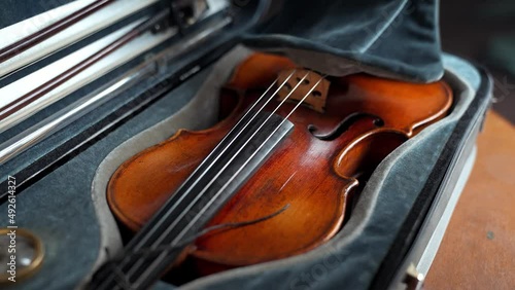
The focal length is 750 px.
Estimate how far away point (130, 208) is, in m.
0.494
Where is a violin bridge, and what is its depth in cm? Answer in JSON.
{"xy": [305, 87], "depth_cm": 58.9}
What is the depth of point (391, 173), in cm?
52.9
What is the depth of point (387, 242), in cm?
48.4
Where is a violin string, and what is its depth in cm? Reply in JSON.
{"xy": [216, 177], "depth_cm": 49.6}
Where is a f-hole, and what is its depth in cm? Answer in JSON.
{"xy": [344, 125], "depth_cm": 58.1}
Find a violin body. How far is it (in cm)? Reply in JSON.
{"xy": [289, 168], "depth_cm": 52.7}
